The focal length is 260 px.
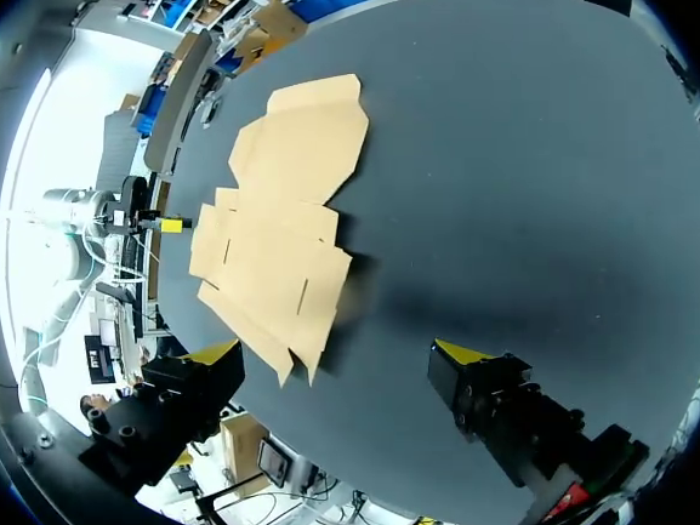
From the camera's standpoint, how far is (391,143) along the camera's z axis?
0.240 meters

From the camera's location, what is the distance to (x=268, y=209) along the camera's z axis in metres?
0.337

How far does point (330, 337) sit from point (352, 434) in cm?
11.9

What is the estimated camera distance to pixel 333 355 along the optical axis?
262 millimetres

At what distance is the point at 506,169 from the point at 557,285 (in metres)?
0.104

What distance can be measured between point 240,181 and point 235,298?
0.196m

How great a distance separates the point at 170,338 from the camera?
1.251 m

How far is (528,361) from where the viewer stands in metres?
0.158

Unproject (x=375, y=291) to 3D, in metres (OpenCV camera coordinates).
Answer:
(0.024, 0.028, 0.241)

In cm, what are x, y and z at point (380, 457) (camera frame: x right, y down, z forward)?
(3.6, 21.4, 21.9)

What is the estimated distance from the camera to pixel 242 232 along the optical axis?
0.370 metres

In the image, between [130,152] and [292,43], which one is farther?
[130,152]

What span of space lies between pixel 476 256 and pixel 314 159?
21.7cm

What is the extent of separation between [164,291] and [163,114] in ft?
4.967

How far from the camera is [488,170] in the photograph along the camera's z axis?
0.611ft

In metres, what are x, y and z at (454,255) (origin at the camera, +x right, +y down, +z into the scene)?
(0.088, -0.006, 0.202)

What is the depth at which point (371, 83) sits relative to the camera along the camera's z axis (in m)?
0.257

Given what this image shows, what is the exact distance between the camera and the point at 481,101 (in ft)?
0.613

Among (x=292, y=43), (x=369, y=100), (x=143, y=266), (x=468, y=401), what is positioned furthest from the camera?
(x=143, y=266)

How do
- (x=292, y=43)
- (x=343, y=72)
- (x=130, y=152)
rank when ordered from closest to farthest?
1. (x=343, y=72)
2. (x=292, y=43)
3. (x=130, y=152)

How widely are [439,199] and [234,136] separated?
0.427 meters

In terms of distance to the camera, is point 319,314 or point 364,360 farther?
point 319,314
